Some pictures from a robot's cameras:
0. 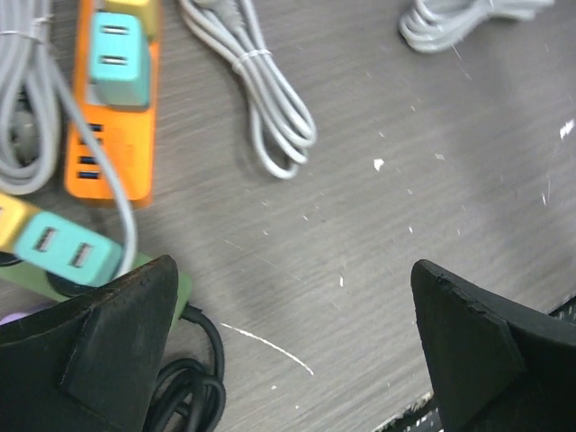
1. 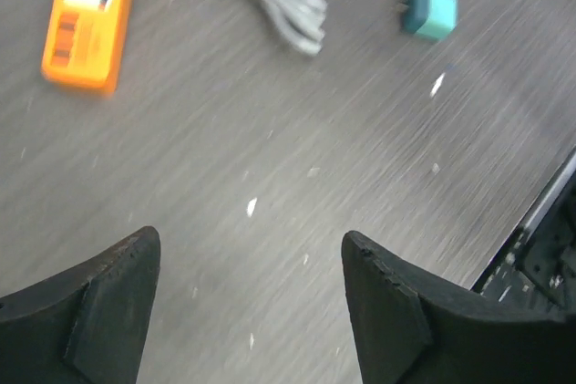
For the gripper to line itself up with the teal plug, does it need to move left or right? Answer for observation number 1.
right

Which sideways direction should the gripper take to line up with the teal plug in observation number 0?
left

